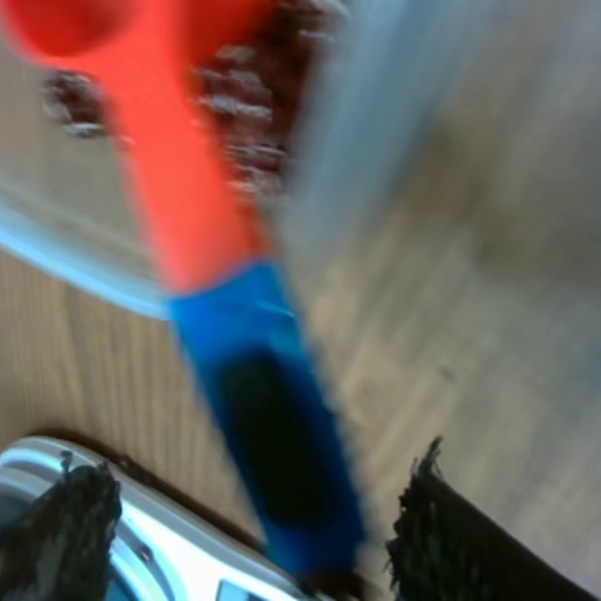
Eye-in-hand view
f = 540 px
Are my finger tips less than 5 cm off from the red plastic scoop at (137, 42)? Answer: no
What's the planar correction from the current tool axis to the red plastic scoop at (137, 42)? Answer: 1.9 cm to the left / 7.2 cm up
